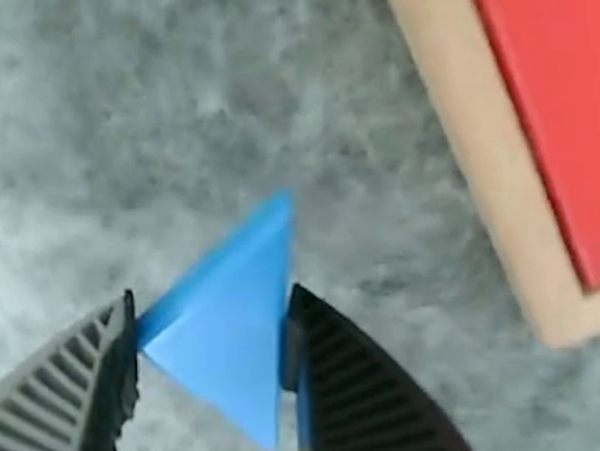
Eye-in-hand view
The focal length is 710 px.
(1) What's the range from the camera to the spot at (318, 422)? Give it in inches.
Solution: 3.8in
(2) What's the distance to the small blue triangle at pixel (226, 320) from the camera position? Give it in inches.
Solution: 4.6in
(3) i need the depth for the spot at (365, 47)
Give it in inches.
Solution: 5.1in
